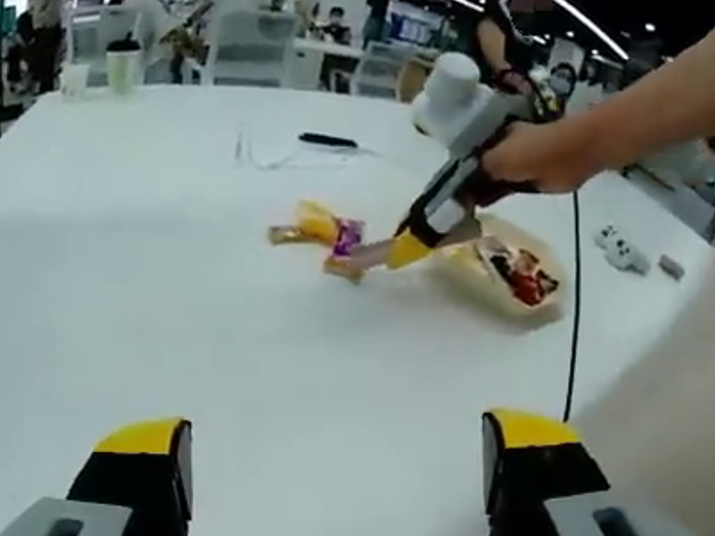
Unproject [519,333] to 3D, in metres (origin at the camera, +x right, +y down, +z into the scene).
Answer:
(0.184, 0.075, 0.400)

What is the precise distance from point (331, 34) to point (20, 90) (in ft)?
11.714

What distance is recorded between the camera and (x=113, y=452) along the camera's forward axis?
77 mm

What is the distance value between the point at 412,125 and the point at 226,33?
120.1 centimetres

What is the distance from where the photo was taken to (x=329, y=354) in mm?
317

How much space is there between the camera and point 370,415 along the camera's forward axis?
0.278m

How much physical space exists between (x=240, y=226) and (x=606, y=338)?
501mm

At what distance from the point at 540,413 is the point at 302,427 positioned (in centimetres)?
22.0

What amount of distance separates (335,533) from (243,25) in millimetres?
1998

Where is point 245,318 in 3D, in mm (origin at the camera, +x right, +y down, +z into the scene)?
(-98, 46, 323)

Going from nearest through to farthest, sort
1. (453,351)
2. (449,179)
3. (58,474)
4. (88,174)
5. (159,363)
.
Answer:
(58,474) → (159,363) → (449,179) → (453,351) → (88,174)

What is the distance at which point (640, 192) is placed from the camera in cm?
144.9

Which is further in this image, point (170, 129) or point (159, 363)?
point (170, 129)

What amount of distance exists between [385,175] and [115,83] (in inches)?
26.98

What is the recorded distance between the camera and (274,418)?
0.255 metres

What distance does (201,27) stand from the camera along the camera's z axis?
190.6 centimetres

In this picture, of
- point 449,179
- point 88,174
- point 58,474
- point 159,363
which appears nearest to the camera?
point 58,474

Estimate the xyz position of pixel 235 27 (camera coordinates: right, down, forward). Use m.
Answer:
(-0.590, -1.183, 1.534)

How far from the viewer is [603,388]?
0.353m

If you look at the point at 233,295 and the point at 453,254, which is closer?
the point at 233,295

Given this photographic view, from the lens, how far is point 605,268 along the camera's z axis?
608 mm

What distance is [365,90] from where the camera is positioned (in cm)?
284.1

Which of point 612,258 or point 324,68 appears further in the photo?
point 324,68
